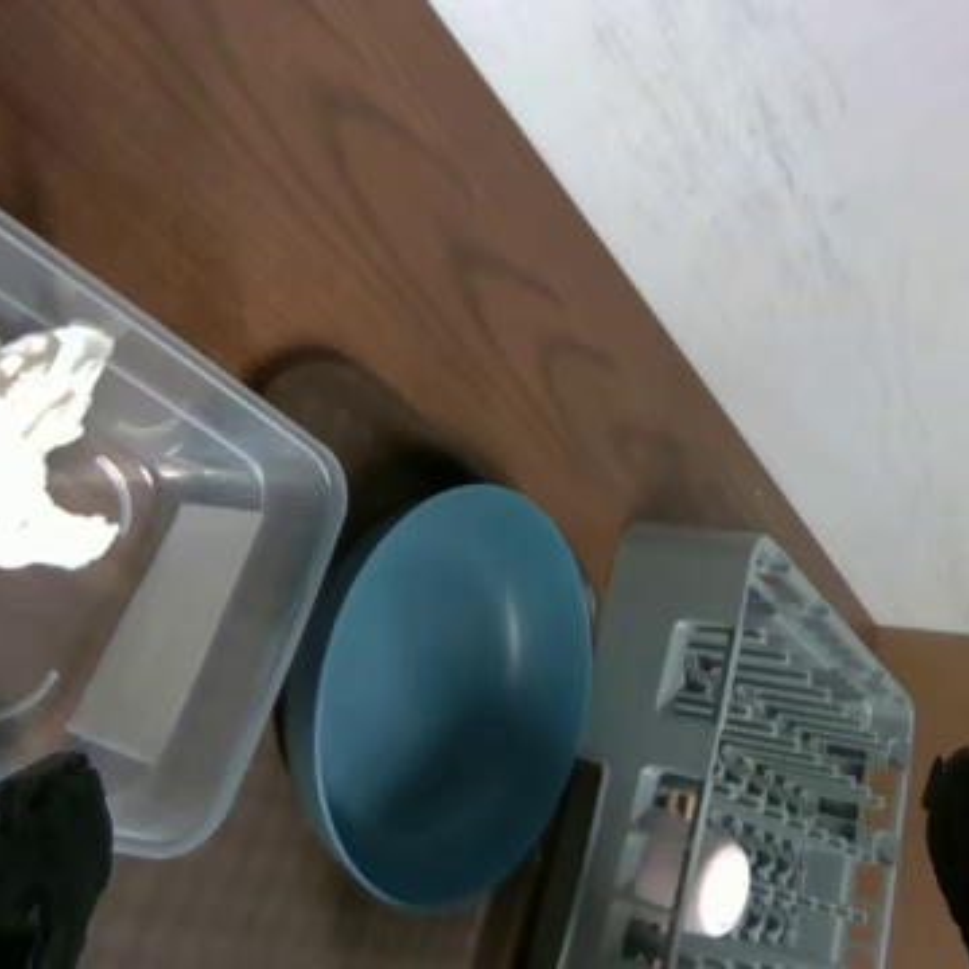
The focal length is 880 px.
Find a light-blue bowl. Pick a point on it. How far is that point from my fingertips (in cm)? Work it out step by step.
Where the fingertips would meet: at (503, 796), depth ≈ 9.5 cm
Light-blue bowl: at (437, 695), depth ≈ 47.4 cm
Forward = object depth − fingertip depth = 47.4 − 9.5 = 37.9 cm
Right of the fingertips ≈ -4.0 cm
Down from the fingertips ≈ 7.9 cm
Distance = √(forward² + right² + down²) = √(37.9² + (-4.0)² + 7.9²) = 38.9 cm
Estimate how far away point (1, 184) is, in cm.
30.1
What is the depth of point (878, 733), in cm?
90.2
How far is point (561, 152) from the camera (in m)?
0.54
